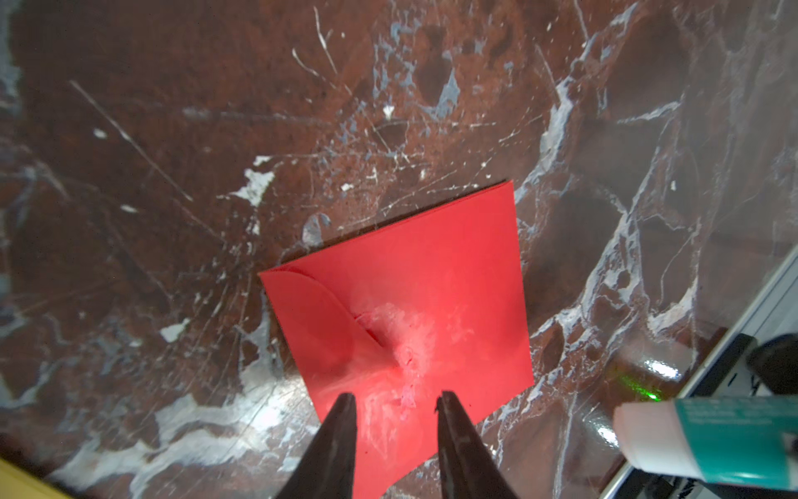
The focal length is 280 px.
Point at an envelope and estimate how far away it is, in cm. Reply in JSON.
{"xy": [400, 309], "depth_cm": 11.5}
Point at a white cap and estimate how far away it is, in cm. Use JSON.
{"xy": [646, 425], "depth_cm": 10.0}
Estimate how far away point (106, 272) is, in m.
0.08
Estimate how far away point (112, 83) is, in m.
0.07
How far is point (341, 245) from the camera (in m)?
0.10
